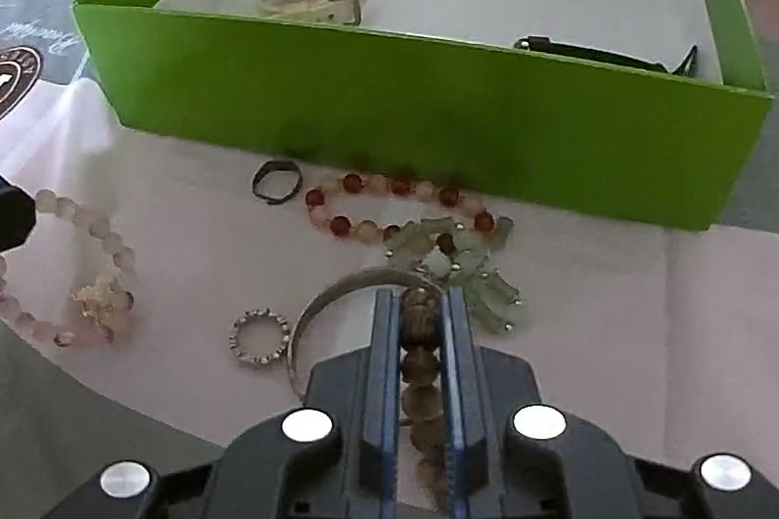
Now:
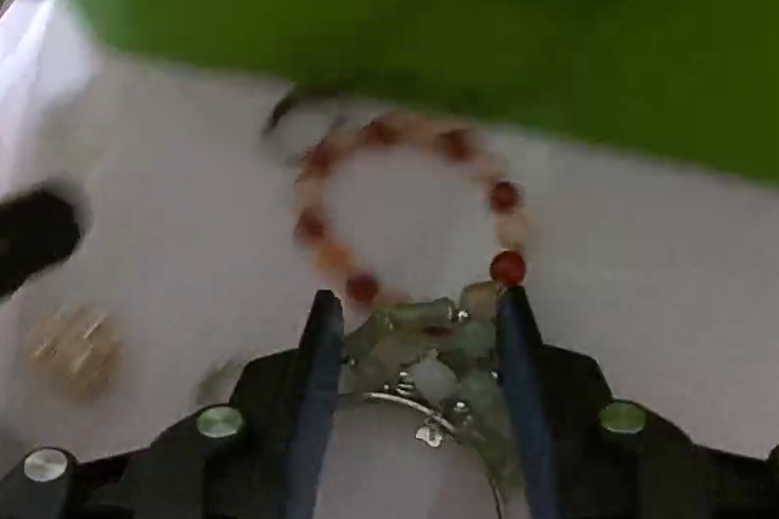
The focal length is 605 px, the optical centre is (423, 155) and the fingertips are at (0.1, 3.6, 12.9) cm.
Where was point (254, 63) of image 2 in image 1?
[238, 139]
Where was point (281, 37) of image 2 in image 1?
[258, 122]
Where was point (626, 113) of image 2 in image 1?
[484, 167]
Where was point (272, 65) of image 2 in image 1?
[251, 141]
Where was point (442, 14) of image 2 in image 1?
[368, 105]
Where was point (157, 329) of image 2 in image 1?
[174, 315]
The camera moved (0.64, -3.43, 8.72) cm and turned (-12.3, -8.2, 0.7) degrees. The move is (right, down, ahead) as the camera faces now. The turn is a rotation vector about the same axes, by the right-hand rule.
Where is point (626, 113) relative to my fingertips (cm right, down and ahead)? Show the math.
Same point in image 1: (484, 167)
Lens distortion: small
Corrected for the turn = (484, 167) rotated by (12.3, 8.2, -0.7) degrees = (575, 33)
Shift in y = 33 - 113 = -80 px
Pixels from centre = 33 - 155 = -122 px
Depth = (focal length * move down - pixels from centre * move ahead) / shift = (605 * (-3.43) - (-122) * 8.72) / (-80) = (-2075.15 - (-1063.84)) / (-80) = -1011.31 / (-80) = 12.6 cm
Right of the camera ~ 4.4 cm
Down from the camera ~ -0.9 cm
From the fingertips = (right, down, depth) - fingertips = (4.4, -0.9, 12.6) - (0.1, 3.6, 12.9) = (4.3, -4.5, -0.3) cm
Between the fingers? no
